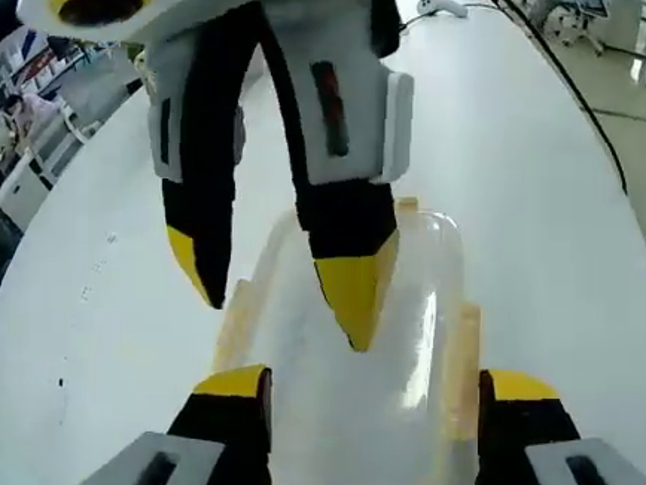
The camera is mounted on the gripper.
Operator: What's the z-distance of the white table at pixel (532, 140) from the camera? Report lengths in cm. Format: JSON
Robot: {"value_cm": 26.2}
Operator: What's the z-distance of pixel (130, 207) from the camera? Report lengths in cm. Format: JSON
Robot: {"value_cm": 40.5}
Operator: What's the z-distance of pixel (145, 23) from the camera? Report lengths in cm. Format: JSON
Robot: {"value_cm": 7.4}
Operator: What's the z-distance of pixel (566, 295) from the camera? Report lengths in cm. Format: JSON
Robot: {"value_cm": 17.1}
